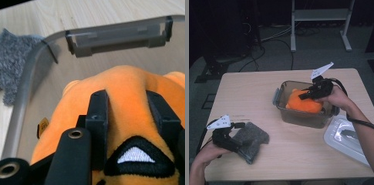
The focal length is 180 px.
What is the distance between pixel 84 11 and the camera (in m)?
0.407

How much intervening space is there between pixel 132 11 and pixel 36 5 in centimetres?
23.2

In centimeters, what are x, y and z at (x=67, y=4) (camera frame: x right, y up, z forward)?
(-5.9, 20.6, 43.3)

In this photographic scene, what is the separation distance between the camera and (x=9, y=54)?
32.6 centimetres

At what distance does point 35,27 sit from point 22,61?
0.397ft

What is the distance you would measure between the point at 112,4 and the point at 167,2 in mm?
119

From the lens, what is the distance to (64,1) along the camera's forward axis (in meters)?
0.442

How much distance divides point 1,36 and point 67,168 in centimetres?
37.0

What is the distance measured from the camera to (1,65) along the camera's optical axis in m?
0.322

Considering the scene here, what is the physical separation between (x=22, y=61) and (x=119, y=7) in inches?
9.28

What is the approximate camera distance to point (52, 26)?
394 mm

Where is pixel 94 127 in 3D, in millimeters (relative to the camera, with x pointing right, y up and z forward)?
(1, -13, 70)

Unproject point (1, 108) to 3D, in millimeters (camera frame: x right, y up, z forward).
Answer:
(-142, -25, 299)

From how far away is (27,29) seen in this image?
15.91 inches

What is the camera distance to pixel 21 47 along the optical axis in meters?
0.333

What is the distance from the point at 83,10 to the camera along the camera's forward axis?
41.1 cm

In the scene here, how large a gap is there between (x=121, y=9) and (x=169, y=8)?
3.88 inches

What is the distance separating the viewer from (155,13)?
0.368 m
